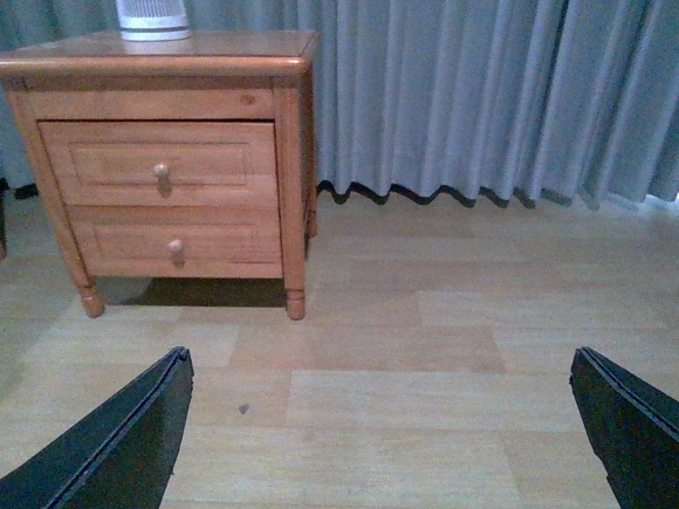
The surface at (143, 258) sits 86 cm from the camera.
The distance separating the surface at (310, 267) and the surface at (500, 158) is roughly 58 cm.
As the crow flies, the surface at (591, 314) to the surface at (472, 48) is 65 cm.
Measured from the camera, the closer of the surface at (472, 48) and the surface at (399, 171) is the surface at (472, 48).
The vector from the surface at (399, 171) to the surface at (143, 258) has a length of 68 cm.
From the look of it, the surface at (500, 158) is 124 cm from the camera.
The distance between the lens and the surface at (591, 314) is 98 cm.
The distance from the camera to the surface at (290, 121) comes out to 74 cm.
